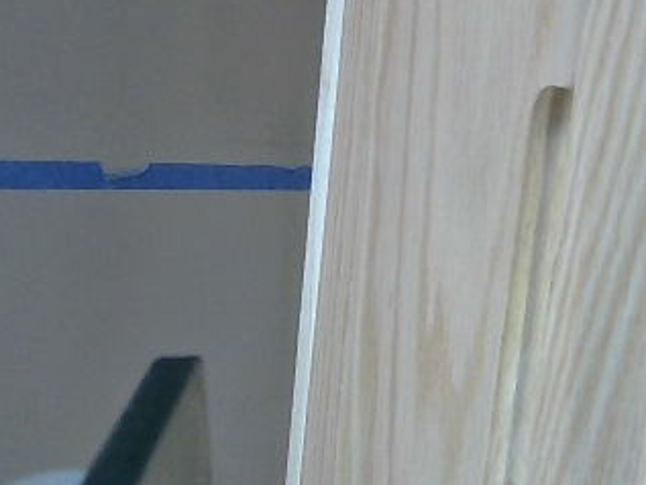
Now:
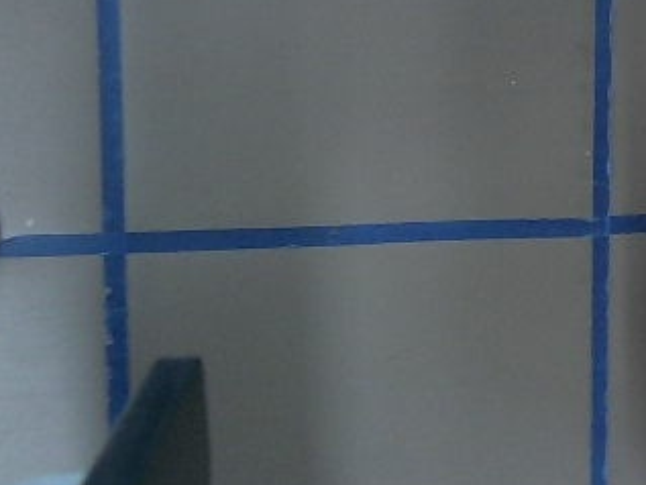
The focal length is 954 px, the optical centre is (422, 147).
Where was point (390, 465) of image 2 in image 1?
out of view
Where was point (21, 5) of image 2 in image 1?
out of view
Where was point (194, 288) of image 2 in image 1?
out of view
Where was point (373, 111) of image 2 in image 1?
out of view
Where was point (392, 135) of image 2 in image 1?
out of view
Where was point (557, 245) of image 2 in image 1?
out of view
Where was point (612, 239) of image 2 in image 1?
out of view
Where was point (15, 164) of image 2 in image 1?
out of view
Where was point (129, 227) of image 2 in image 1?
out of view
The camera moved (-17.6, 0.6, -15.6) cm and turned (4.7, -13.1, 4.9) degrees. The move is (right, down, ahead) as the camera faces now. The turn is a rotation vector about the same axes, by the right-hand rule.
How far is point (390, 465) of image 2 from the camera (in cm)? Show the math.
In image 1: out of view, so can't triangulate
Estimated depth: about 47.2 cm
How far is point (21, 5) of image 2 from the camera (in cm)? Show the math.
In image 1: out of view, so can't triangulate
Estimated depth: about 41.4 cm
